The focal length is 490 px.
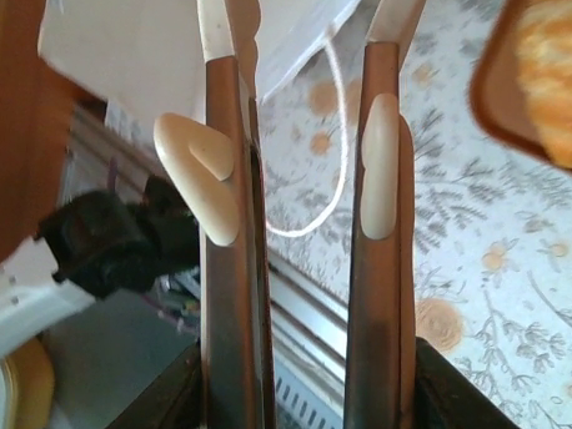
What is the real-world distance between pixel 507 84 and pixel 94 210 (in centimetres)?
33.9

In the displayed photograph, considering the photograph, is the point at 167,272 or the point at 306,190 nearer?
the point at 306,190

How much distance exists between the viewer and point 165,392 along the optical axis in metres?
0.071

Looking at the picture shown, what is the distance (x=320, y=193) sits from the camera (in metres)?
0.420

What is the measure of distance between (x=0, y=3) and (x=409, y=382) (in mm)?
661

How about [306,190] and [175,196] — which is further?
[175,196]

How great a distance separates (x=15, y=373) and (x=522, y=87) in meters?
0.740

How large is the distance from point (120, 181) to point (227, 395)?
23.29 inches

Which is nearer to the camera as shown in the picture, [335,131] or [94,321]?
[335,131]

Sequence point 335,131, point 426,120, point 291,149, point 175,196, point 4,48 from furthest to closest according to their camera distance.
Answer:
point 4,48 > point 175,196 > point 291,149 > point 335,131 > point 426,120

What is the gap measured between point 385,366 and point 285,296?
1.242 feet

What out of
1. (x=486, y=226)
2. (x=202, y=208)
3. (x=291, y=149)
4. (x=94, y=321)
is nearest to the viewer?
(x=202, y=208)

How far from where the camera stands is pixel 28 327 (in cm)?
41.3

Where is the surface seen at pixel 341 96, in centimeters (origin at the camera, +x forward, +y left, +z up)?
(39.8, -4.6, 9.7)

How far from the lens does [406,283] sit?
0.080m

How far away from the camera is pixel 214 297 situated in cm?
8.0

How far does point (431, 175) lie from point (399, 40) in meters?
0.274

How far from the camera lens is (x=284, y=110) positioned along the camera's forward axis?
440 mm

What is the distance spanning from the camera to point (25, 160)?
2.245ft

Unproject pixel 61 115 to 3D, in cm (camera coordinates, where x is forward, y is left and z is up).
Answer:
(69.0, 31.8, 14.1)

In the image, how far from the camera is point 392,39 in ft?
0.296

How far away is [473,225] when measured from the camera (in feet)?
1.093

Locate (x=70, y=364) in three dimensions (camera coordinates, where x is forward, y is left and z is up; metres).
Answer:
(0.754, 0.329, -0.230)
